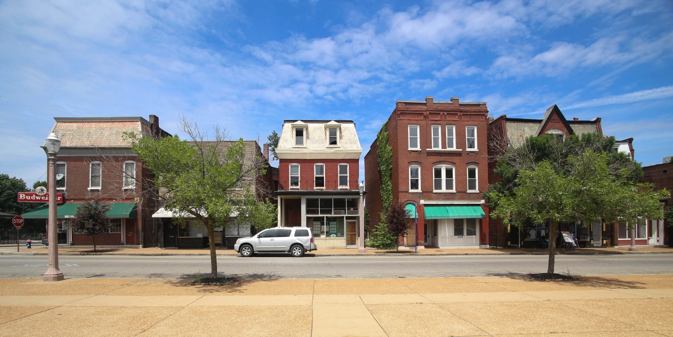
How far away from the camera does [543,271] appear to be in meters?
15.3

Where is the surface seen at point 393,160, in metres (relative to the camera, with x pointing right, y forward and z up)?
(4.49, 30.48, 0.63)

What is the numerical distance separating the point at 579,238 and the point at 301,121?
23.6 metres

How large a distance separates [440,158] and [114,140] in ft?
78.3

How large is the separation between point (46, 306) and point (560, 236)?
30262 mm

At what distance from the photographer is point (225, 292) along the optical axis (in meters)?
10.2

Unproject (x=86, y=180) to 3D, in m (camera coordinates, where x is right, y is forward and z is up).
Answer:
(-17.73, 27.30, -0.82)

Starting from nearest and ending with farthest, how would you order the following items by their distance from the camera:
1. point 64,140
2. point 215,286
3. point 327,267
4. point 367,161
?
point 215,286 < point 327,267 < point 64,140 < point 367,161

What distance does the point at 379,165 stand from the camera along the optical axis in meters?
33.5

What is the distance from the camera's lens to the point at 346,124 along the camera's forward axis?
1243 inches

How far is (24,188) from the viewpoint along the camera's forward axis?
4834cm

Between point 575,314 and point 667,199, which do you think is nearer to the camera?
point 575,314

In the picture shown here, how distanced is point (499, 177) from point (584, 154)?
19379 millimetres

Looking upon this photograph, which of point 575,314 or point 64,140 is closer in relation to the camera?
point 575,314

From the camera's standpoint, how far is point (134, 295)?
32.0ft

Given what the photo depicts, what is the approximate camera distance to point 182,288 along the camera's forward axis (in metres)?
10.8

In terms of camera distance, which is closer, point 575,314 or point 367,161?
point 575,314

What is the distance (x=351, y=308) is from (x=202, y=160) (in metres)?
6.58

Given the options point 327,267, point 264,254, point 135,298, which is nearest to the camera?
point 135,298

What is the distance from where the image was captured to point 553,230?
515 inches

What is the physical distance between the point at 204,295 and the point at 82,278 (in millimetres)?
5939

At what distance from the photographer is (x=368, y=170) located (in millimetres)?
40531

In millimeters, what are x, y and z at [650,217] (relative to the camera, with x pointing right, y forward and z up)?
(9778, 11984, -1536)
